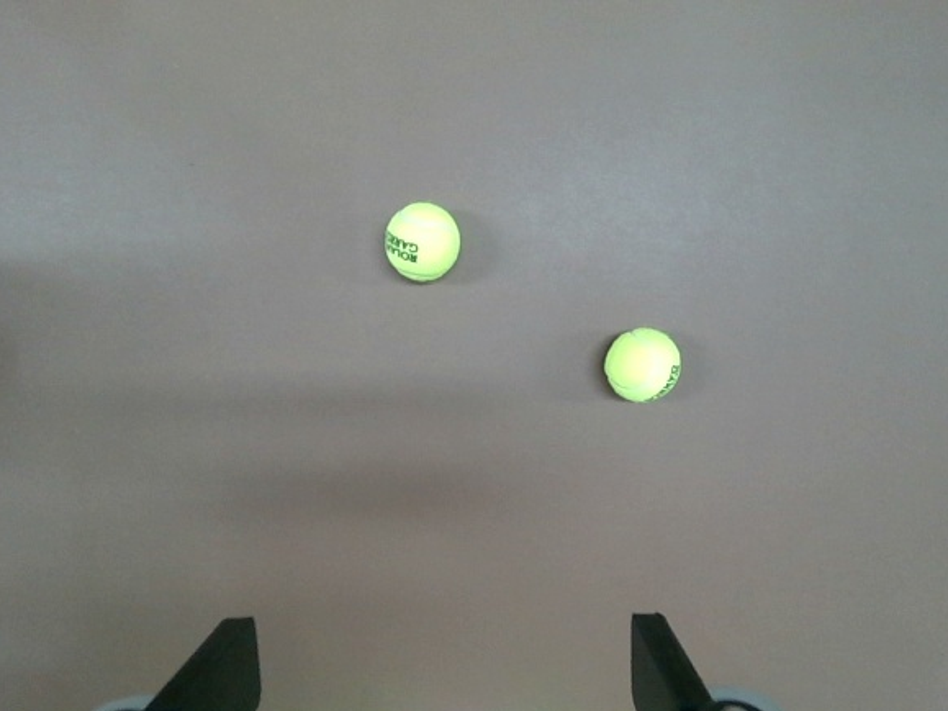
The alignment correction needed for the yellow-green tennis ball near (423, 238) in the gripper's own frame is 4.0 centimetres to the left and 15.0 centimetres up.
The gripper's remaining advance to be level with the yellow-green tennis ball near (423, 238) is 40.4 centimetres.
